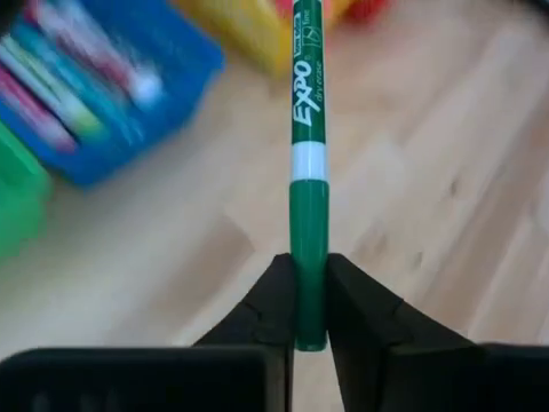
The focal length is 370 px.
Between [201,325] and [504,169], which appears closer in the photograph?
[201,325]

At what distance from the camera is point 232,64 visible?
0.952ft

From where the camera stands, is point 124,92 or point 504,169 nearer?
point 124,92

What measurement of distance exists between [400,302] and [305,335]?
2.7cm

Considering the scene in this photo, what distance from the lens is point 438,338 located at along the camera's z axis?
0.06 meters

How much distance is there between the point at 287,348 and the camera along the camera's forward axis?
6.0cm

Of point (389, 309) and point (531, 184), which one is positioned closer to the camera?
point (389, 309)

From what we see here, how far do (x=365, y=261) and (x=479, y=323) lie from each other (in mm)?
84

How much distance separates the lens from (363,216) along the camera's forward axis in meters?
0.25

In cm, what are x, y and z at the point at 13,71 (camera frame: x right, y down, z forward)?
(-15.4, -7.9, 21.8)

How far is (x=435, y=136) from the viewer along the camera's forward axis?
30.5 centimetres

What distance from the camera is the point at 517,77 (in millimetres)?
372

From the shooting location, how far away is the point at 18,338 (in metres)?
0.18

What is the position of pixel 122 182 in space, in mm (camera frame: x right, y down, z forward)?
(-92, -14, 226)

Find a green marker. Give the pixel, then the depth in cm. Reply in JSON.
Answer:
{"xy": [307, 196], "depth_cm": 9.7}

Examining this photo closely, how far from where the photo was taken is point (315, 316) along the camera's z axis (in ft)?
0.30

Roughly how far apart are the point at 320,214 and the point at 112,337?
14.5 centimetres

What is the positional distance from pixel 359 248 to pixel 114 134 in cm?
16.0
